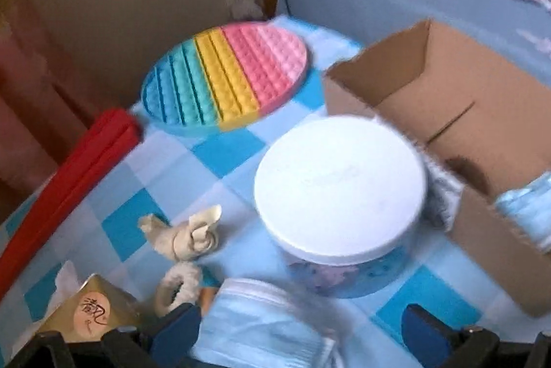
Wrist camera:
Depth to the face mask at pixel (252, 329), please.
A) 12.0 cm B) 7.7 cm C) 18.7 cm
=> C) 18.7 cm
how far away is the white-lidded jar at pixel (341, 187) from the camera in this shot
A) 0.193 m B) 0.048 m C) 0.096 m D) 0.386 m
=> A) 0.193 m
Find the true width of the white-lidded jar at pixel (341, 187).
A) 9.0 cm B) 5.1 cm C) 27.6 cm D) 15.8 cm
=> A) 9.0 cm
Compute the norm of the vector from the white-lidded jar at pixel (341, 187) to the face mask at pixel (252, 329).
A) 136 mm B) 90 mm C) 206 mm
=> B) 90 mm
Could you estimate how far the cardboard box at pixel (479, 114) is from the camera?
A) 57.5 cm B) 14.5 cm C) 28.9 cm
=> C) 28.9 cm
